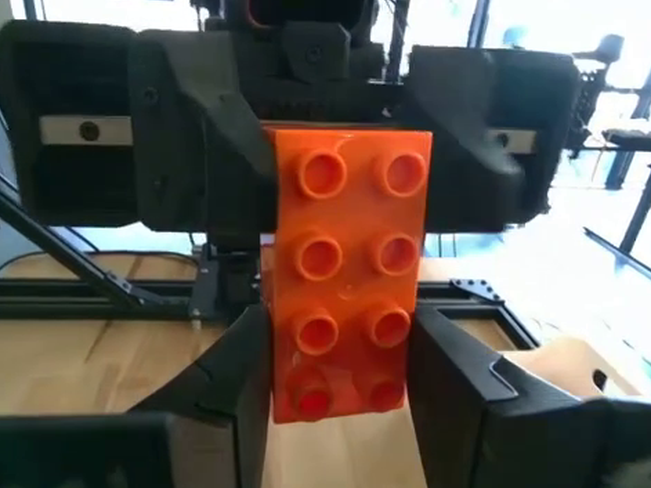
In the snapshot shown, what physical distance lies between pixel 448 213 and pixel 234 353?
0.062 metres

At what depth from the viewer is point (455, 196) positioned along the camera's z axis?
0.108 metres

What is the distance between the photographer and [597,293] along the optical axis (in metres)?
2.603

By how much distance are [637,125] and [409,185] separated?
3.252 metres

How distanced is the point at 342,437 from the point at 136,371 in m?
0.239

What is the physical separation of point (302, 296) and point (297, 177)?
0.079 feet

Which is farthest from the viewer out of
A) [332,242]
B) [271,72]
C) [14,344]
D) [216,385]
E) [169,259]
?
[169,259]

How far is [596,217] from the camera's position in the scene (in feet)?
11.868

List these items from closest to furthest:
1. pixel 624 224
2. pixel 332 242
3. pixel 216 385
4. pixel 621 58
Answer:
pixel 216 385 < pixel 332 242 < pixel 621 58 < pixel 624 224

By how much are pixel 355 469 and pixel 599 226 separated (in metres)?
3.675

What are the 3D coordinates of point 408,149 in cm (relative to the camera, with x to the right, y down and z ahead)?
(1.6, -1.8, 8.8)

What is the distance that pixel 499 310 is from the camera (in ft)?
2.154

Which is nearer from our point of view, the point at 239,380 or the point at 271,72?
the point at 239,380

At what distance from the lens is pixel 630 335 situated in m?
2.248

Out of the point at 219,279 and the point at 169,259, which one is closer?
the point at 219,279

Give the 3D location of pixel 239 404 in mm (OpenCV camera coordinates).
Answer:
(-13, 24, 67)

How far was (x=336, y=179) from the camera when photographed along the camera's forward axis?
0.086 meters

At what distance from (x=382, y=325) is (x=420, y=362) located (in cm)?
1.4

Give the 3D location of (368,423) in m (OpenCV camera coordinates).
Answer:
(0.043, 0.185, 0.462)

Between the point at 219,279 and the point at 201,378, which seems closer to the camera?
the point at 201,378

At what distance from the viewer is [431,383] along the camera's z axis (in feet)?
0.269

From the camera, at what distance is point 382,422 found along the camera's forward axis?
0.467m

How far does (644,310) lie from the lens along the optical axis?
2.482 meters
